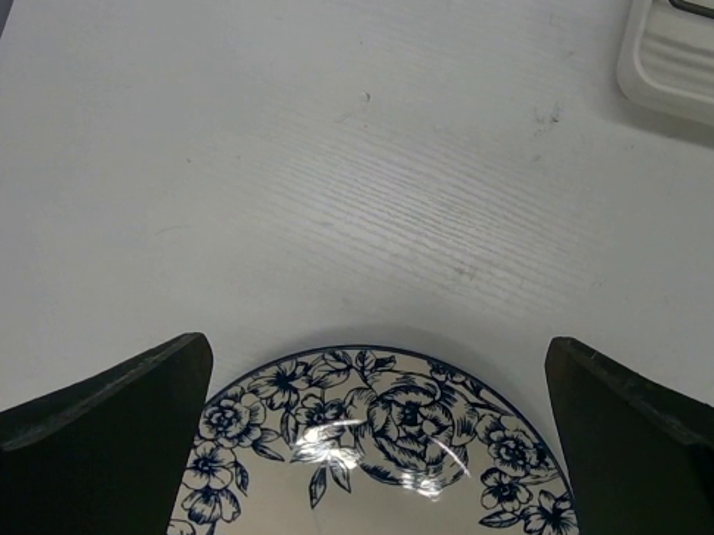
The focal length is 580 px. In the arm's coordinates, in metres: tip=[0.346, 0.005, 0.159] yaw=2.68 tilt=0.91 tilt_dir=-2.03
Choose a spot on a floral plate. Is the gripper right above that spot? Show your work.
Floral plate: at (387, 491)
Spot straight below the gripper: (389, 321)
Offset right in the image ≈ -0.002 m
Offset up in the image ≈ -0.085 m
Image right, in the arm's axes = (cos(yaw), sin(yaw)) = (cos(2.68), sin(2.68)) = (-0.895, 0.445)
Image up, in the arm's axes = (-sin(yaw), cos(yaw)) = (-0.445, -0.895)
Move = offset right × image right + offset up × image up = -0.002 × (-0.895, 0.445) + (-0.085) × (-0.445, -0.895) = (0.040, 0.075) m
Target = tip + move = (0.346, 0.005) + (0.040, 0.075) = (0.386, 0.080) m
Distance to move = √(0.040² + 0.075²) = 0.085 m
Lined up (within 0.02 m)? 0.085 ≥ 0.02, so no
